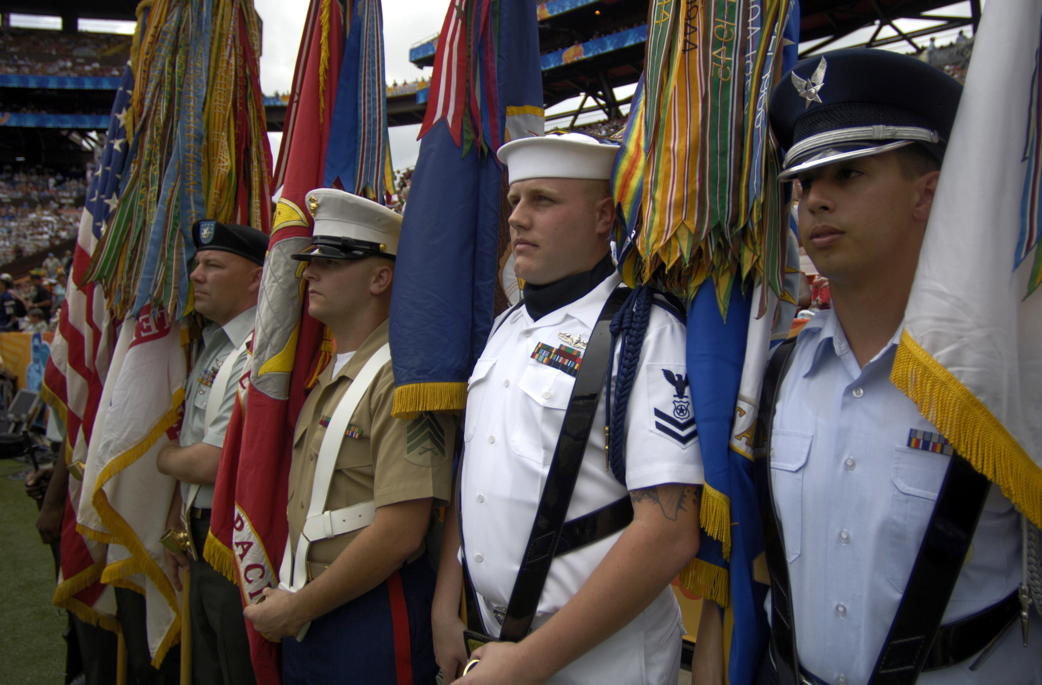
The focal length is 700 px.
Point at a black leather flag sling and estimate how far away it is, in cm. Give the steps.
Position in the image: (560, 494)
Edges: (510, 638), (628, 291)
Size in the image = sqrt((628 - 510)^2 + (638 - 291)^2) = 367 px
Actual size: about 65.6 cm
Depth = focal length * actual size / size in the image = 700 * 65.6 / 367 = 125.1 cm
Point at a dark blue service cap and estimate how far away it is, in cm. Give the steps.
Position in the image: (861, 106)
Edges: (771, 119), (961, 94)
Size in the image = sqrt((961 - 771)^2 + (119 - 94)^2) = 192 px
Actual size: about 29.7 cm
Depth = focal length * actual size / size in the image = 700 * 29.7 / 192 = 108.3 cm
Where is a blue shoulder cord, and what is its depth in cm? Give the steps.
Position in the image: (625, 373)
Edges: (615, 478), (638, 286)
Size in the image = sqrt((638 - 615)^2 + (478 - 286)^2) = 193 px
Actual size: about 34.1 cm
Depth = focal length * actual size / size in the image = 700 * 34.1 / 193 = 123.7 cm
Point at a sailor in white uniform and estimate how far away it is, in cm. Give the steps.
Position in the image: (524, 434)
Edges: (570, 133), (570, 680)
Size in the image = 680 - 133 = 547 px
Actual size: about 100.7 cm
Depth = focal length * actual size / size in the image = 700 * 100.7 / 547 = 128.9 cm
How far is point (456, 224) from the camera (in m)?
1.655
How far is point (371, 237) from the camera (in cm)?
183.0
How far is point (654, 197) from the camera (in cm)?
124.2
